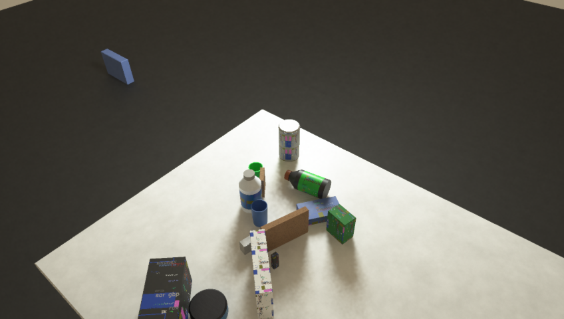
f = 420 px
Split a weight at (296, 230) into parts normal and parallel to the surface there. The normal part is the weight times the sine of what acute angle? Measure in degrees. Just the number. 0
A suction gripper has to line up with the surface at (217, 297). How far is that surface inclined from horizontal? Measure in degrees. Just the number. 0
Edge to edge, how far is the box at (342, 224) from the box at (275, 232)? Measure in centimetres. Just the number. 4.9
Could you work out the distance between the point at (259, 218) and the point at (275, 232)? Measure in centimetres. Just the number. 8.2
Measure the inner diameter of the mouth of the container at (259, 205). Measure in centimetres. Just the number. 4.1
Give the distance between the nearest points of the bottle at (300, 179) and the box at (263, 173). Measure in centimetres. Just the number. 5.5
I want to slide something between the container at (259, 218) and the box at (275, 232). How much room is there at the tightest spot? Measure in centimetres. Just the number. 5.8
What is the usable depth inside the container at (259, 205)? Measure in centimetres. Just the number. 5.9
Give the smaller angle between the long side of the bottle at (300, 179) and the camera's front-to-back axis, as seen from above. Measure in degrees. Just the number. 60
